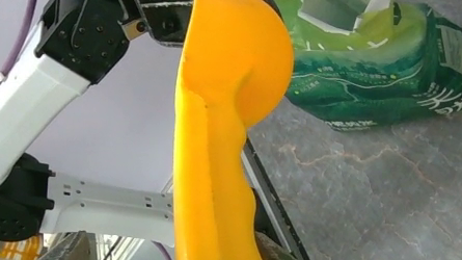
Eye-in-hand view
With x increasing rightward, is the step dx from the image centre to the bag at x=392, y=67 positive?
yes

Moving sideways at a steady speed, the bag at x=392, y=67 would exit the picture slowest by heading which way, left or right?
left

